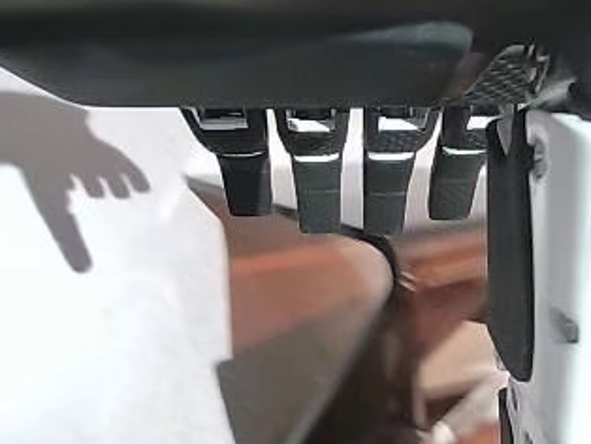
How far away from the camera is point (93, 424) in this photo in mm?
611

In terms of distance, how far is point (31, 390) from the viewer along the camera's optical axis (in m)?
0.587

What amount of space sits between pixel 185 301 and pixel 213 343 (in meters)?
0.057

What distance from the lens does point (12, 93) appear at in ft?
1.932

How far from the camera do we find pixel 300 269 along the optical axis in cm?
72.2

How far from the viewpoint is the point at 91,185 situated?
0.617m

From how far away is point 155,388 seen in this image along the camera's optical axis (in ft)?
2.099

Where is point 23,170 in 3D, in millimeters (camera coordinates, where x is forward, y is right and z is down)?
(589, -246, -45)

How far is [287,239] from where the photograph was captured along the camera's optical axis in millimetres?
714

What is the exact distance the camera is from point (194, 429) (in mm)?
657

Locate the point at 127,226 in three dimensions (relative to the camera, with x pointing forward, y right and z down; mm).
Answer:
(632, -168, 6)

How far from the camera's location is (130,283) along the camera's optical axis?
630 mm

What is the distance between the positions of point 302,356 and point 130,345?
200 millimetres

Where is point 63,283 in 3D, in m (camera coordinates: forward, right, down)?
(0.602, -0.220, 0.060)
